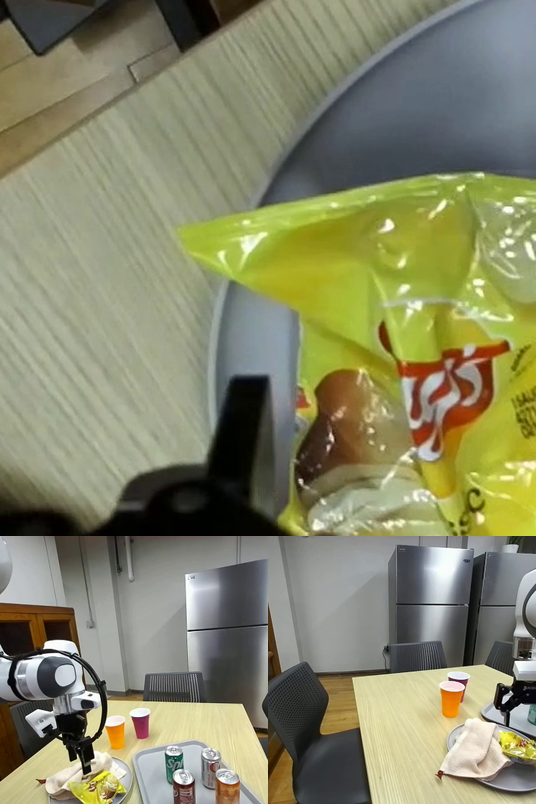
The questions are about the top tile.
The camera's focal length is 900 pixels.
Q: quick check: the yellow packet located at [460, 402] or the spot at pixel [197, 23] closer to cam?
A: The yellow packet located at [460, 402] is closest.
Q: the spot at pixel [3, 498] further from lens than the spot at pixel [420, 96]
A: yes
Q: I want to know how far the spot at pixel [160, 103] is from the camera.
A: Roughly 28.3 centimeters.
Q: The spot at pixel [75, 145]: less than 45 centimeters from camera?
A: yes
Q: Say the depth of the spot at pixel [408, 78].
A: Around 26.8 centimeters.
